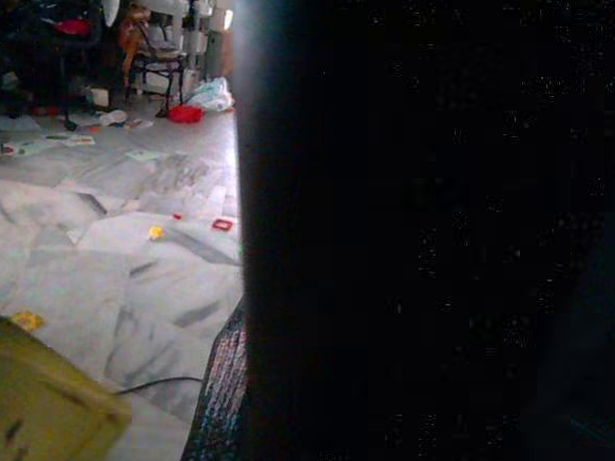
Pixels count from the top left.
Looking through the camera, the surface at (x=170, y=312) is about 44.6 inches away.
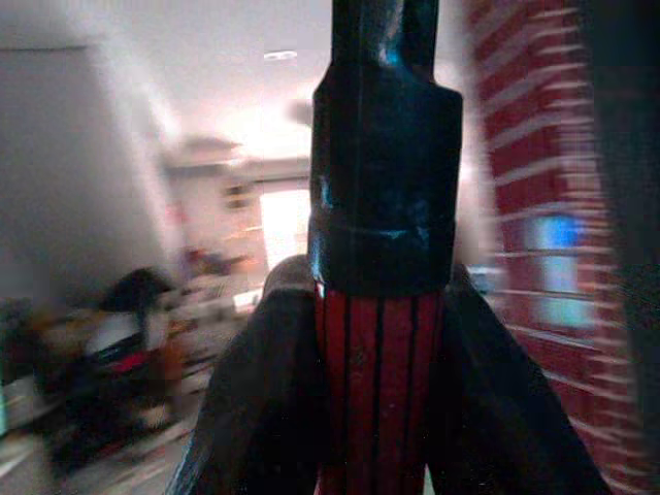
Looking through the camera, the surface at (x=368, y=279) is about 2.3 inches away.
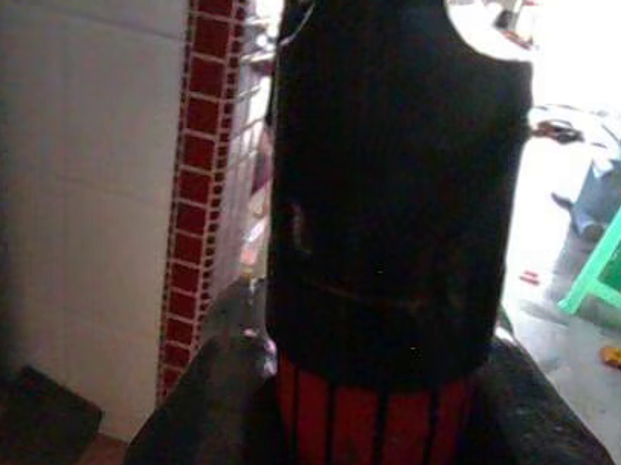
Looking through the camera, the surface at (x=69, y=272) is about 37.8 inches away.
